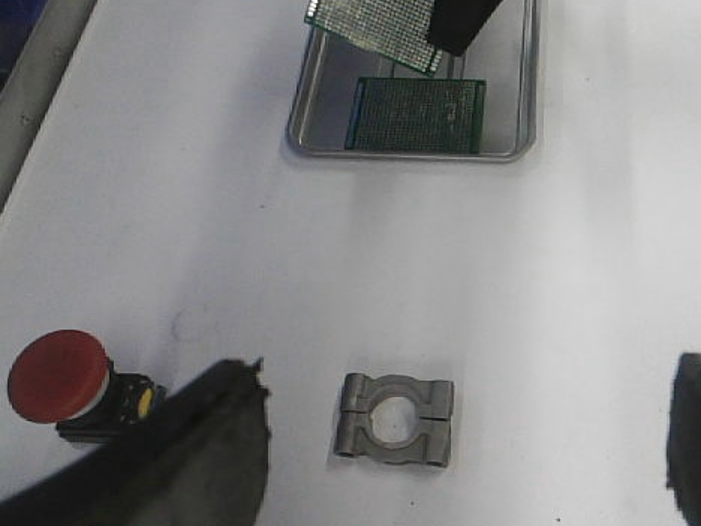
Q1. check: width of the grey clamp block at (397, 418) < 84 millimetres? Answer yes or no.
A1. Yes

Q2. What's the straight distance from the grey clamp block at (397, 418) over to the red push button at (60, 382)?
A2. 138 millimetres

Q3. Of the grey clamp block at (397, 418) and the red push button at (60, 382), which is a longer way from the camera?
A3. The grey clamp block

